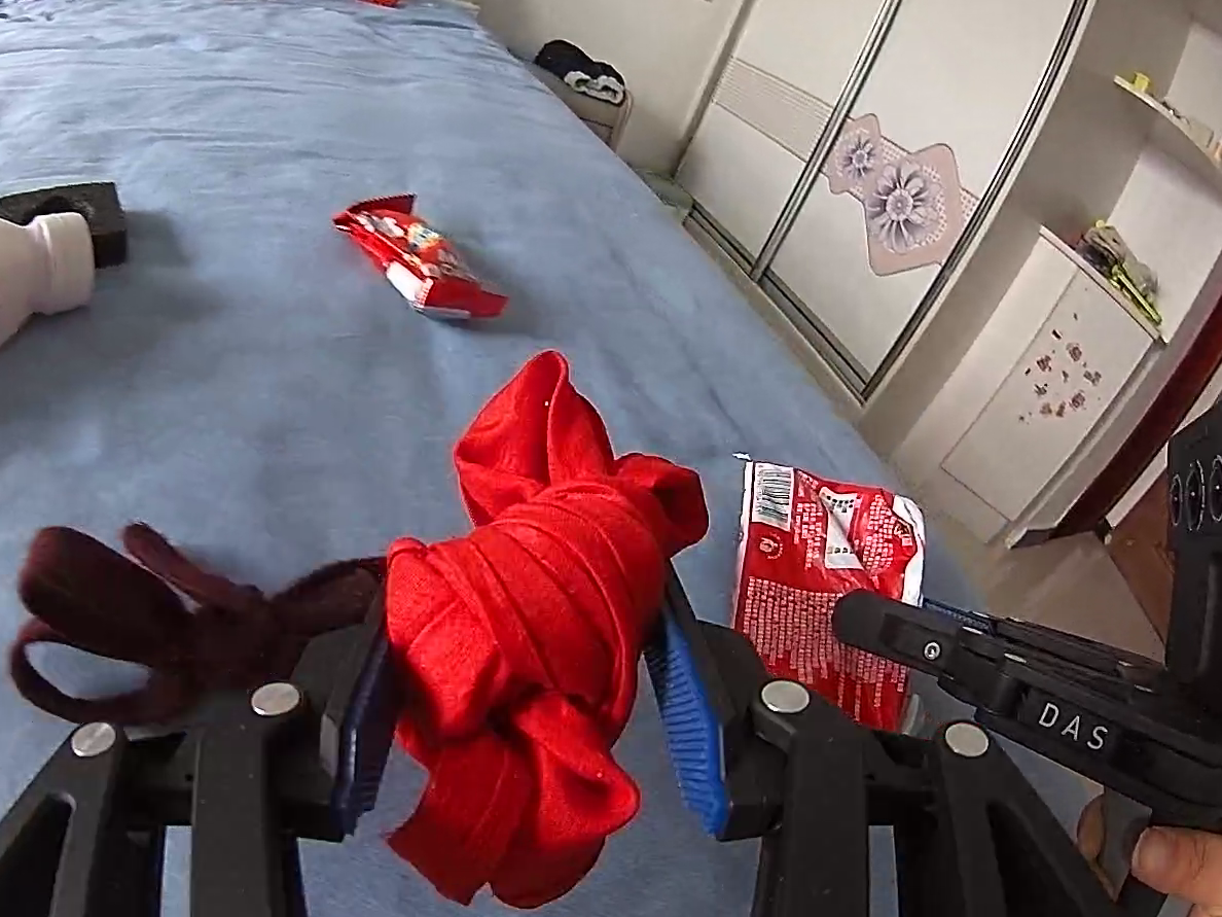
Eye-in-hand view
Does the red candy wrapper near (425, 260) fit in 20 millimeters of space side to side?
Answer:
No
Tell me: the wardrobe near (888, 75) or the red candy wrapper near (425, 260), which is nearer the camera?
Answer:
The red candy wrapper
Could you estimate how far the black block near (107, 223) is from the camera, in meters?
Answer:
0.226 meters
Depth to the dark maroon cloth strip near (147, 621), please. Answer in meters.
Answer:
0.114 meters
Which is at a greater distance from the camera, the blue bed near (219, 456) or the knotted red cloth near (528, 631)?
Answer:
The blue bed
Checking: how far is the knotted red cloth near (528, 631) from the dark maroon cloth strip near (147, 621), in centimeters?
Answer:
8.7 centimeters
